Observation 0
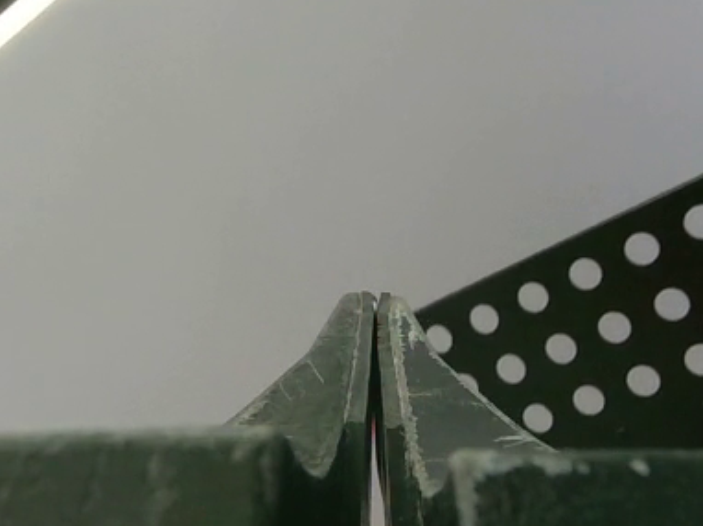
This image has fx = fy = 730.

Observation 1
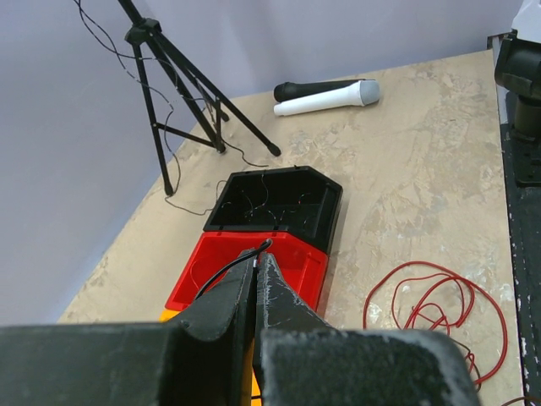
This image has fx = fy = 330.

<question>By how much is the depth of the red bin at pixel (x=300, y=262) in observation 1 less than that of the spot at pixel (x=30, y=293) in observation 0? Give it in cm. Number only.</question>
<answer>52.4</answer>
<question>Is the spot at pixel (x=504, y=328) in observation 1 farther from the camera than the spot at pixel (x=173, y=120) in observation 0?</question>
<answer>No.</answer>
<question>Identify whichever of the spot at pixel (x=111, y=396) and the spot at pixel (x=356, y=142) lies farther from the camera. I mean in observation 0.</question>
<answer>spot at pixel (x=111, y=396)</answer>
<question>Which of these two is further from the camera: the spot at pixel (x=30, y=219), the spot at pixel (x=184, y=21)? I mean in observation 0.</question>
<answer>spot at pixel (x=30, y=219)</answer>
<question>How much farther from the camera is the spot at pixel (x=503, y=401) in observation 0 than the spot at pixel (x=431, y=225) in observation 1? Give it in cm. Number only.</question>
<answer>12.7</answer>
